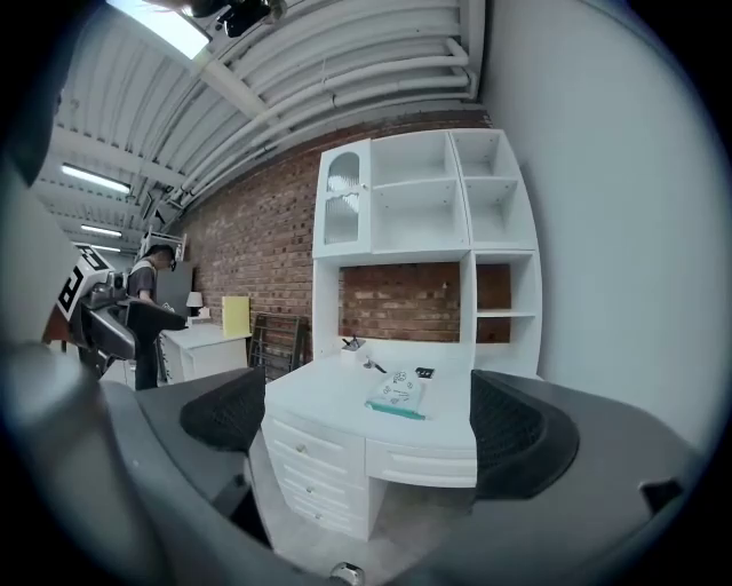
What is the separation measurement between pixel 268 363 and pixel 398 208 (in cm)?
150.0

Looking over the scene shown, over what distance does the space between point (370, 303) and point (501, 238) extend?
33.23 inches

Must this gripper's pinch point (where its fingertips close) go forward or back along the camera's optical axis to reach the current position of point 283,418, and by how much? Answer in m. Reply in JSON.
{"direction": "forward", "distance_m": 0.324}

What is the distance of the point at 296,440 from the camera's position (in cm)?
41.3

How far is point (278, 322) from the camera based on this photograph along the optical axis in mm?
1271

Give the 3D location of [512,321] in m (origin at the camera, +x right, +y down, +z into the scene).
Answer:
(0.737, 0.156, 0.707)

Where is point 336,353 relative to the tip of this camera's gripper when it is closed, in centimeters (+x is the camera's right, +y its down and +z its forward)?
(-15.7, 30.4, 83.1)

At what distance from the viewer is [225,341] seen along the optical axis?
1.100m

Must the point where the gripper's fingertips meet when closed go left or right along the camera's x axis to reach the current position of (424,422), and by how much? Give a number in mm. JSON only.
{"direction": "right", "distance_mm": 158}

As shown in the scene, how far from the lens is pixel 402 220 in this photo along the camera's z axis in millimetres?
947

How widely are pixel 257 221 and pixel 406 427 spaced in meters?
1.843

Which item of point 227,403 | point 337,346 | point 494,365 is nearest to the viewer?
point 227,403

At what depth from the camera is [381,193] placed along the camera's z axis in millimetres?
795

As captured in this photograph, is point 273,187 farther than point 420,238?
Yes

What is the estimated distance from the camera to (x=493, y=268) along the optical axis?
84.4 centimetres

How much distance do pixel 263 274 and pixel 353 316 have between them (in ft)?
2.939

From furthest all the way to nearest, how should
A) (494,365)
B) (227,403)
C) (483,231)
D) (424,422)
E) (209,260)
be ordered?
1. (209,260)
2. (483,231)
3. (494,365)
4. (424,422)
5. (227,403)

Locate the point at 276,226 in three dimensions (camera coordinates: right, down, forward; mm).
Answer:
(-770, -550, 1342)

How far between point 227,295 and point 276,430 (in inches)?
64.21

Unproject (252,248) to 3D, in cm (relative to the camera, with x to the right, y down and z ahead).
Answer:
(-106.0, -38.3, 142.4)

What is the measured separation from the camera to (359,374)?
0.673m

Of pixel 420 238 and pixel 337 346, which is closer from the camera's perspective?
pixel 420 238

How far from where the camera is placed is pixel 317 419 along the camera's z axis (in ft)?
1.292

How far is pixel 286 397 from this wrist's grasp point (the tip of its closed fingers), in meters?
0.533

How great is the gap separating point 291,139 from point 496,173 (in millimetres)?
1773

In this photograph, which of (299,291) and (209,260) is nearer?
(299,291)

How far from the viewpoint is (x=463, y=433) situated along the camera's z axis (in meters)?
0.308
